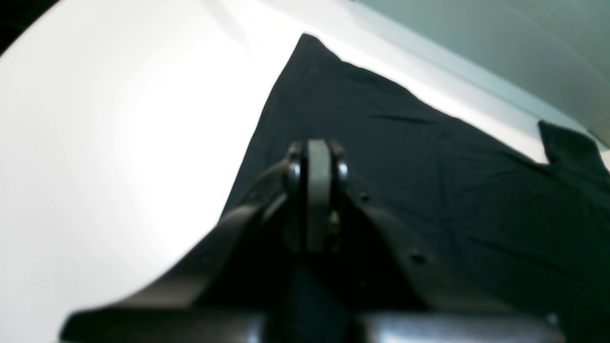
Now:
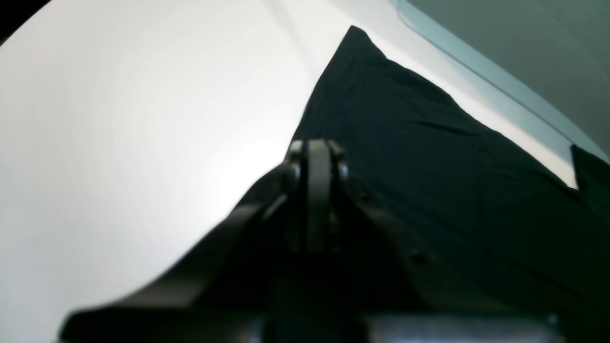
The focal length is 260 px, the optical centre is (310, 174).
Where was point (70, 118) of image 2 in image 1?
[28, 149]
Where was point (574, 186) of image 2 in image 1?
[544, 160]
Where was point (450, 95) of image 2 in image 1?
[406, 88]
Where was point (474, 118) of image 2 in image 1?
[433, 107]
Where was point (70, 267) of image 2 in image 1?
[32, 287]
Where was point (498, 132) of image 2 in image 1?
[458, 118]
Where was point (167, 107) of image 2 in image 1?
[121, 129]
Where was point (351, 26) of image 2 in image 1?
[303, 34]
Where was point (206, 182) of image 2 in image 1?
[162, 195]
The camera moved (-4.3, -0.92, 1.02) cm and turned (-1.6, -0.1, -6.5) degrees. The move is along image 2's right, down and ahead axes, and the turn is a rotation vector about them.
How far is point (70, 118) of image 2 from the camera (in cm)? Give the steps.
Same point in image 1: (28, 149)
Lens distortion: too large to triangulate
Depth ≈ 20.1 cm
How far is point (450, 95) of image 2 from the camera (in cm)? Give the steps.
Same point in image 1: (406, 88)
Lens distortion: small
With the camera's turn undone = (406, 88) rotated by (1.6, 0.1, 6.5) degrees = (417, 91)
Shift in x = 417 - 450 = -33 px
Pixels from centre = 417 - 310 = 107 px
Depth = (focal length × move right - pixels from centre × move ahead) / shift = (260 × (-4.3) - 107 × 1.02) / (-33) = (-1118 - 109.14) / (-33) = -1227.14 / (-33) = 37.2 cm
